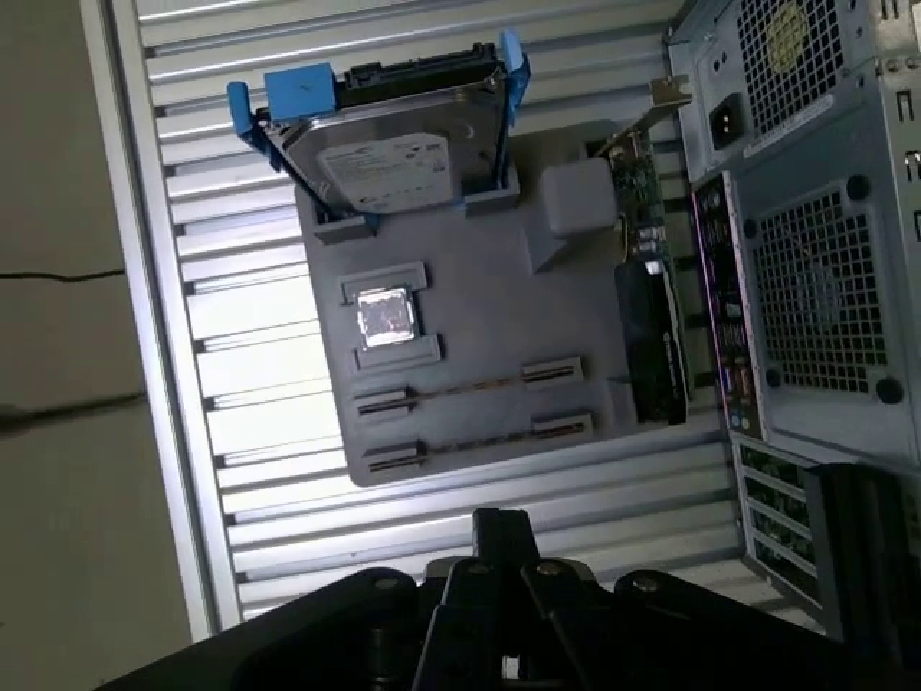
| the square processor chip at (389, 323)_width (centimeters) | 3.5 |
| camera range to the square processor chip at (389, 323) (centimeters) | 35.9 |
